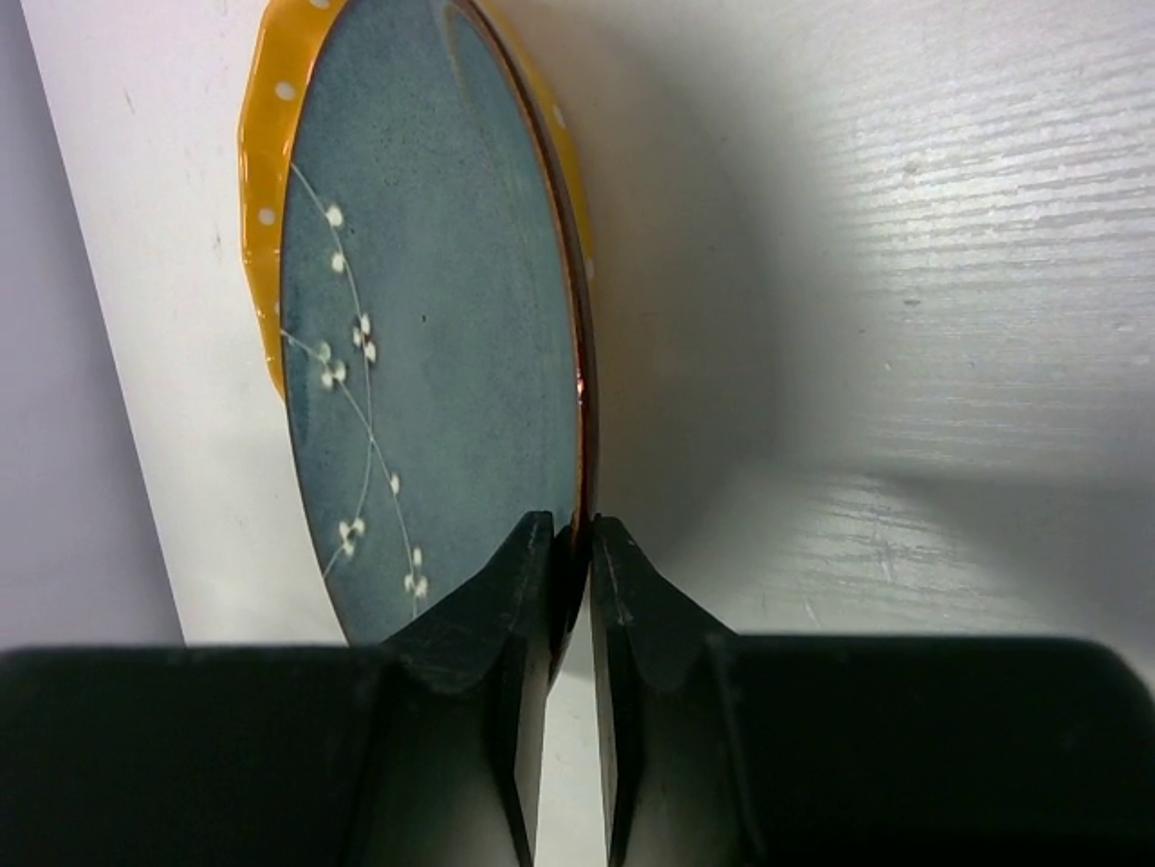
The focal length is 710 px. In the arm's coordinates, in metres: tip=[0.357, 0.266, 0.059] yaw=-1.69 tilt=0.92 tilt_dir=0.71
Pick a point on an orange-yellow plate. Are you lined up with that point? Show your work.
Orange-yellow plate: at (271, 163)
Spot straight below the gripper: (714, 469)
Offset right in the picture: about -0.196 m
Offset up in the picture: about 0.085 m
Picture right, in the arm's axes = (cos(yaw), sin(yaw)) = (cos(-1.69), sin(-1.69)) = (-0.119, -0.993)
Picture up, in the arm's axes = (-sin(yaw), cos(yaw)) = (0.993, -0.119)
Move = offset right * picture right + offset up * picture up = -0.196 * (-0.119, -0.993) + 0.085 * (0.993, -0.119) = (0.108, 0.185) m
Target = tip + move = (0.357, 0.266) + (0.108, 0.185) = (0.465, 0.451) m
Length of the move = sqrt(0.108^2 + 0.185^2) = 0.214 m
Lined up (within 0.02 m)? 0.214 >= 0.02, so no
